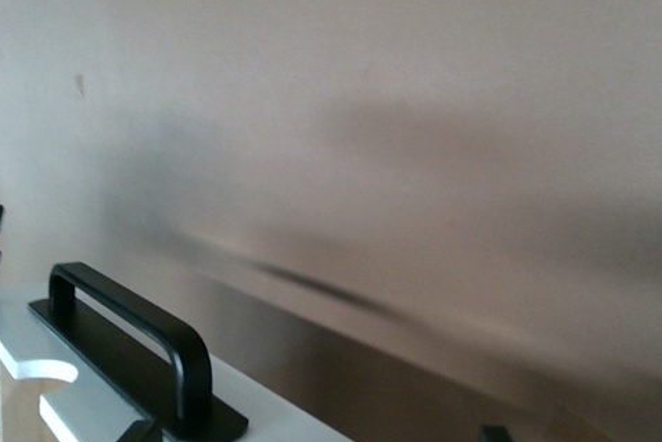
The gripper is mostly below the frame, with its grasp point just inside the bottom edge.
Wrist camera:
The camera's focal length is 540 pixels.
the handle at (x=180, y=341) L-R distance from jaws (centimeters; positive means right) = -6
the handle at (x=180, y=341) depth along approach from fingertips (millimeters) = 46
